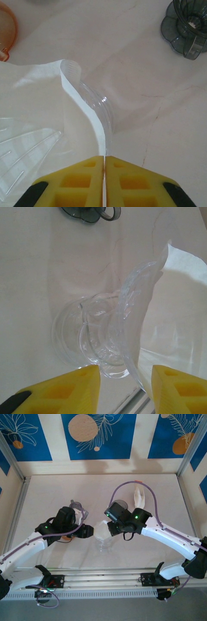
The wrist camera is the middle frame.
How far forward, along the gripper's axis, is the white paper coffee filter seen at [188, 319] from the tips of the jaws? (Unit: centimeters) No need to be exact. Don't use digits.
seven centimetres
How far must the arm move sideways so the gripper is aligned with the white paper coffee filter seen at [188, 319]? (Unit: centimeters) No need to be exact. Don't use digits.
right by six centimetres
